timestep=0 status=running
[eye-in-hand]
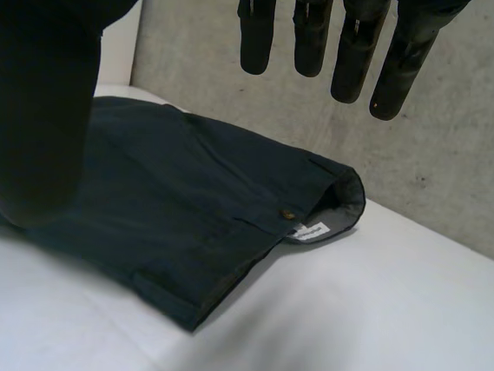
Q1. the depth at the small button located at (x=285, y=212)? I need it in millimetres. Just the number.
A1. 407

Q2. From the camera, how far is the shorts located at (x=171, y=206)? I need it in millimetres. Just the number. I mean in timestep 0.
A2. 366

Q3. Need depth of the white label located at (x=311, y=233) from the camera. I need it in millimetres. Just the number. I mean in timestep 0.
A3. 433

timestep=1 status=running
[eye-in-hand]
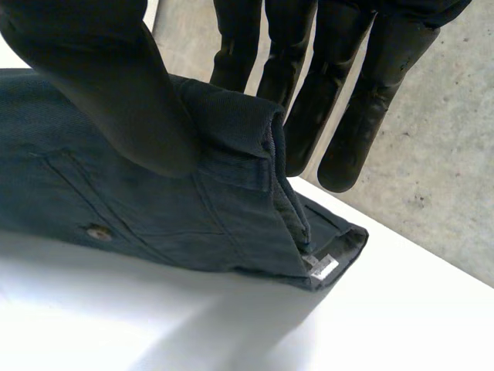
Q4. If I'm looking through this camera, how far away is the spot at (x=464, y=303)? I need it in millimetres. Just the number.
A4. 408

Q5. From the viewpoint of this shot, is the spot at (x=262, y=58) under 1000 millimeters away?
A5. yes

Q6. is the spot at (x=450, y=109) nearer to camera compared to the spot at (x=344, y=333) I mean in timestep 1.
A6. no

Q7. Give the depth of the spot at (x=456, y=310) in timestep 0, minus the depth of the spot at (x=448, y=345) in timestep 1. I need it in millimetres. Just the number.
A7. 76

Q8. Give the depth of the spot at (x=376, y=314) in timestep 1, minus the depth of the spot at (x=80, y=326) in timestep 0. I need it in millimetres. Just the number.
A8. 82

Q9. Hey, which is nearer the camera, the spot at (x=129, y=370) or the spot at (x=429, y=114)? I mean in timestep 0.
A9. spot at (x=129, y=370)

